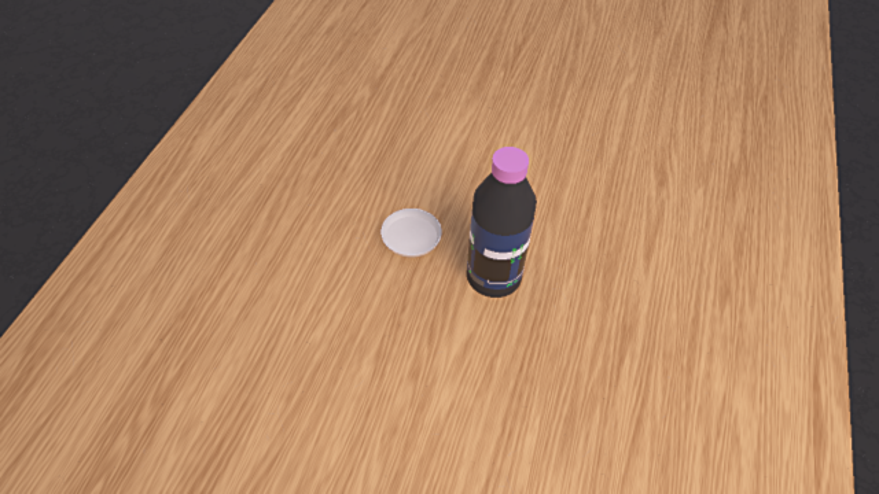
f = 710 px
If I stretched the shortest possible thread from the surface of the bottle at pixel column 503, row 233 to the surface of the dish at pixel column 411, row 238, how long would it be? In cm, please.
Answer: 3.7cm.
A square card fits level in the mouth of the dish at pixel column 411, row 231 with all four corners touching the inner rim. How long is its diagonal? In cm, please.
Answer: 6.0cm.
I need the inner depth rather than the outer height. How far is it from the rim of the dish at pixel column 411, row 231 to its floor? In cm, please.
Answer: 0.8cm.
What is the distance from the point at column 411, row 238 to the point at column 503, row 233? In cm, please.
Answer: 14.7cm.
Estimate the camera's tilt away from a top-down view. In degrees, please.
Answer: 38°.
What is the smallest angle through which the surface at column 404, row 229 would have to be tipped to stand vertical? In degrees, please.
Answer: 90°.
